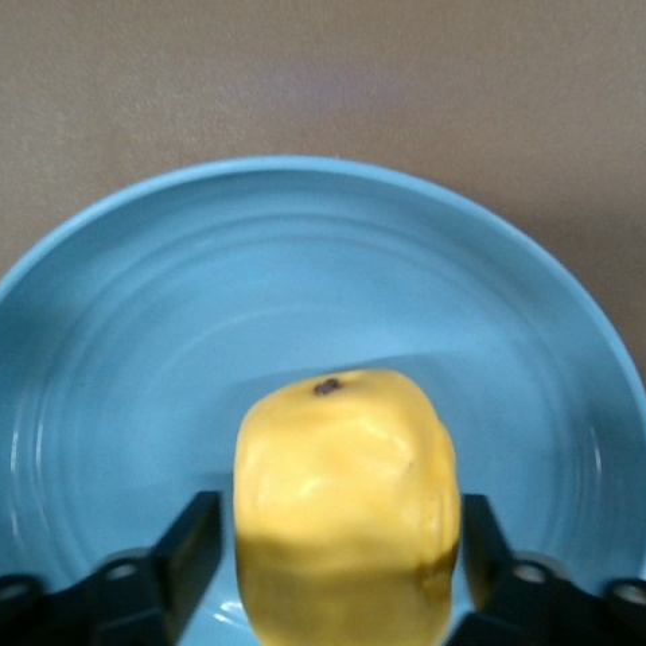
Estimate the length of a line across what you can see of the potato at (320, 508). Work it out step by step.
Actual span ≈ 5.5 cm
Edges: (233, 508), (460, 508)
Span in pixels = 460 - 233 = 227 px
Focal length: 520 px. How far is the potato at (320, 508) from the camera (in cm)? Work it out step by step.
Distance from the camera = focal length · actual span / span in pixels = 520 · 5.5 / 227 = 12.6 cm
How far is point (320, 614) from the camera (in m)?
0.121
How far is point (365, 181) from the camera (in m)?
0.128
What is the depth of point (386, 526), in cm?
11.6
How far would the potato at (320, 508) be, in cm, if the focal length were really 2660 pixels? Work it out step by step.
Distance from the camera = focal length · actual span / span in pixels = 2660 · 5.5 / 227 = 64.4 cm
